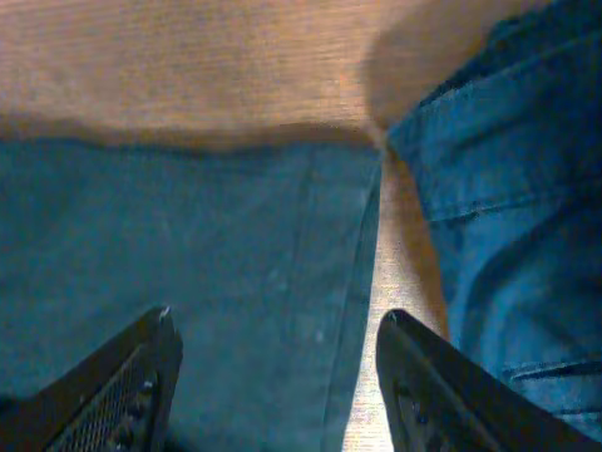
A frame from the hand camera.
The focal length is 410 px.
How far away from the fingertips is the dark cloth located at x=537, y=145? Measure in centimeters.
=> 9.8 centimeters
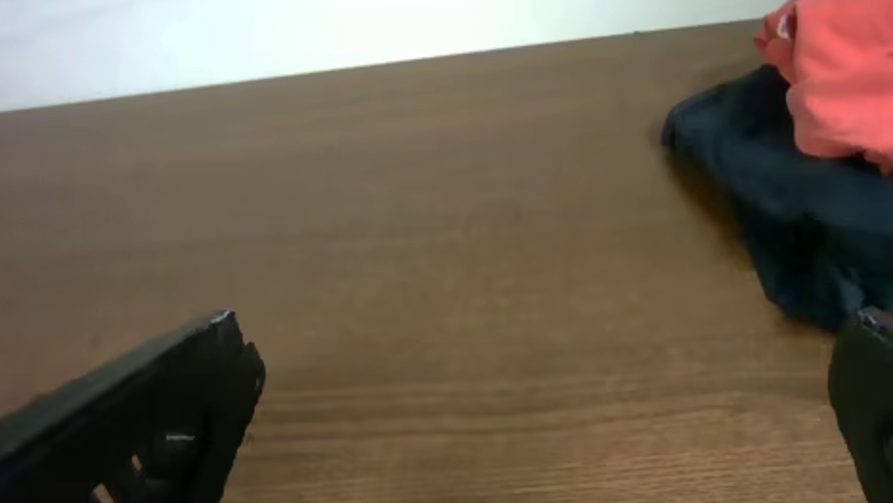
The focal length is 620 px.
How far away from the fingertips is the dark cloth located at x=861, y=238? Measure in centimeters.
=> 22.2 centimeters
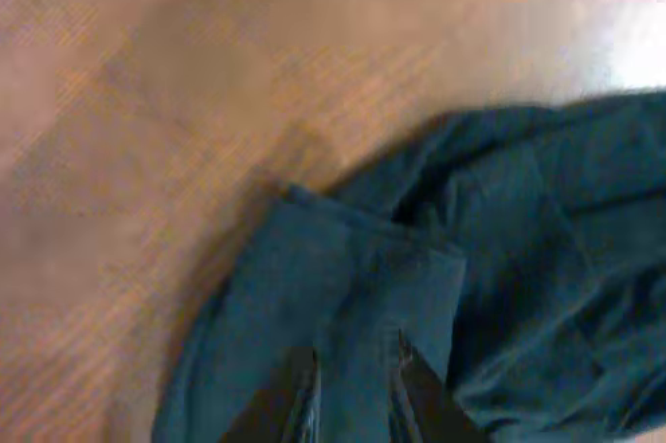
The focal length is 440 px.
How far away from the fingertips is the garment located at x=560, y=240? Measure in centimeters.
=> 13.7 centimeters
